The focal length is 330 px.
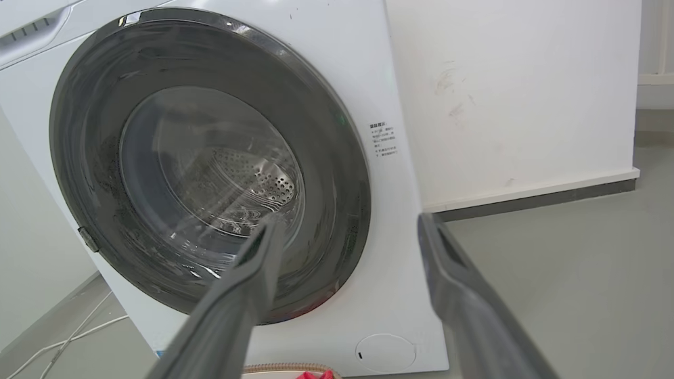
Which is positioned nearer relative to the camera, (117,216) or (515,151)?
(117,216)

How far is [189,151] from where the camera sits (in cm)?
52.9

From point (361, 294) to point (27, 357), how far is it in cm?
122.0

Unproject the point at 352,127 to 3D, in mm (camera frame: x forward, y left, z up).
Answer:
(400, -18, 73)

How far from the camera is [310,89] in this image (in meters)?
0.386

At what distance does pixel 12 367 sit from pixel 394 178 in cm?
135.2

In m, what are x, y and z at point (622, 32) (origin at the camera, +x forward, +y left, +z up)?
(0.839, -0.742, 0.409)

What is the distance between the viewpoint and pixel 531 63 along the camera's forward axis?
2.966 ft

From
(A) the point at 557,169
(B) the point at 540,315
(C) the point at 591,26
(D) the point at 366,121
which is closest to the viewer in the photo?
(D) the point at 366,121

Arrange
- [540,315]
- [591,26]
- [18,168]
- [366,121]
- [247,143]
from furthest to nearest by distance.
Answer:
[18,168]
[591,26]
[540,315]
[247,143]
[366,121]

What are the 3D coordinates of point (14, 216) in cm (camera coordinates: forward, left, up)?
(109.8, 107.3, -9.1)

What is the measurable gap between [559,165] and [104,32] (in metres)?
1.131

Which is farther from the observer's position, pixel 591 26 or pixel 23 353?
pixel 23 353

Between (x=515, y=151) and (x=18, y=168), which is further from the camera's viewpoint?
(x=18, y=168)

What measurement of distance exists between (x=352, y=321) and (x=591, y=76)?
91.4 centimetres

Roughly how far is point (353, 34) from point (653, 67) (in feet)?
4.727

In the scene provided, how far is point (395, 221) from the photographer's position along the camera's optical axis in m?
0.488

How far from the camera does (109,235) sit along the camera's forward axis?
54.6 cm

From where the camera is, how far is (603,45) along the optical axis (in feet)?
2.816

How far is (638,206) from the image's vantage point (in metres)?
0.924

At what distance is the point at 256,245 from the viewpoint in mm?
96

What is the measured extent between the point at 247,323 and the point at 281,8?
0.402m

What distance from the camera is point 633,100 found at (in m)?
0.898
